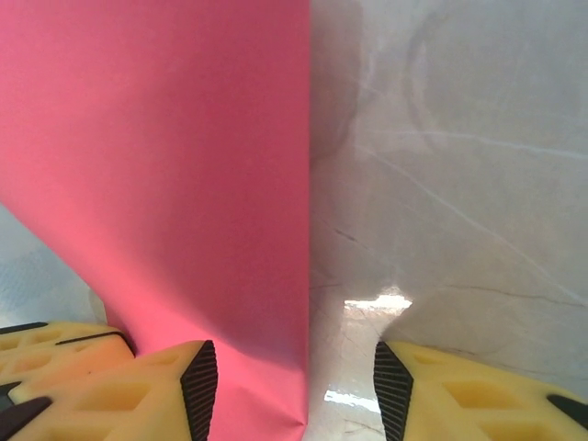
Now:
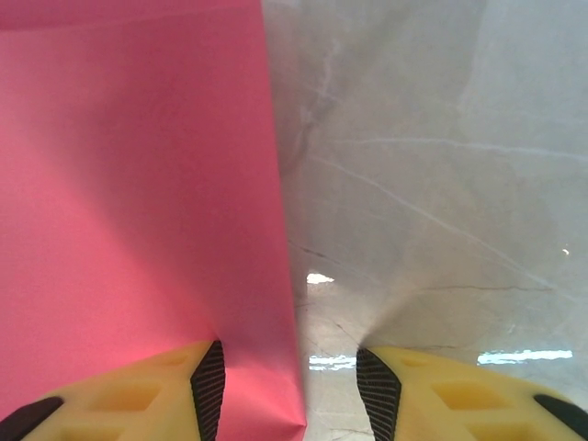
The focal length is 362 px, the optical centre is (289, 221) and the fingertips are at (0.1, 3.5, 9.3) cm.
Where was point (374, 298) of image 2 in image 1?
[398, 288]
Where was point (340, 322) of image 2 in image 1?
[364, 309]
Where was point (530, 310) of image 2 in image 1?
[558, 326]
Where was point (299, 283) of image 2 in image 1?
[328, 263]
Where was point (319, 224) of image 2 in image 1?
[352, 208]
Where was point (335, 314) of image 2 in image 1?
[360, 300]
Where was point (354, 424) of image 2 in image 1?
[367, 418]
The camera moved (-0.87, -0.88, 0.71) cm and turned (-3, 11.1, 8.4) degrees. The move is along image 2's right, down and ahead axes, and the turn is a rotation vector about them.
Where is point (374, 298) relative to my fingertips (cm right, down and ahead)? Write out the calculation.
Match in image 1: (398, 288)
Lens distortion: small
With the camera's turn undone = (398, 288) rotated by (3, -11.1, -8.4) degrees = (331, 255)
Shift in x = 331 - 374 = -43 px
Pixels from centre = 331 - 289 = 42 px
Depth = (focal length * move right - pixels from centre * move ahead) / shift = (362 * (-0.87) - 42 * 0.71) / (-43) = (-314.94 - 29.82) / (-43) = -344.76 / (-43) = 8.0 cm
Right of the camera = (x - centre x) * depth / focal length = (374 - 289) * 8.0 / 362 = 1.9 cm
Down from the camera = (y - centre y) * depth / focal length = (298 - 221) * 8.0 / 362 = 1.7 cm
Offset = (right, down, depth) - fingertips = (1.9, 1.7, 8.0) - (0.1, 3.5, 9.3) = (1.8, -1.8, -1.3) cm
Would closing now pinch that exact spot? no
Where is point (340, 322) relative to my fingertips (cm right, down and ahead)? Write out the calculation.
Match in image 1: (364, 309)
Lens distortion: small
With the camera's turn undone = (364, 309) rotated by (3, -11.1, -8.4) degrees = (303, 281)
Shift in y = 281 - 322 = -41 px
Pixels from centre = 281 - 221 = 60 px
Depth = (focal length * move down - pixels from centre * move ahead) / shift = (362 * (-0.88) - 60 * 0.71) / (-41) = (-318.56 - 42.6) / (-41) = -361.16 / (-41) = 8.8 cm
Right of the camera = (x - centre x) * depth / focal length = (340 - 289) * 8.8 / 362 = 1.2 cm
Down from the camera = (y - centre y) * depth / focal length = (322 - 221) * 8.8 / 362 = 2.5 cm
Offset = (right, down, depth) - fingertips = (1.2, 2.5, 8.8) - (0.1, 3.5, 9.3) = (1.1, -1.0, -0.5) cm
Would closing now pinch that exact spot? maybe
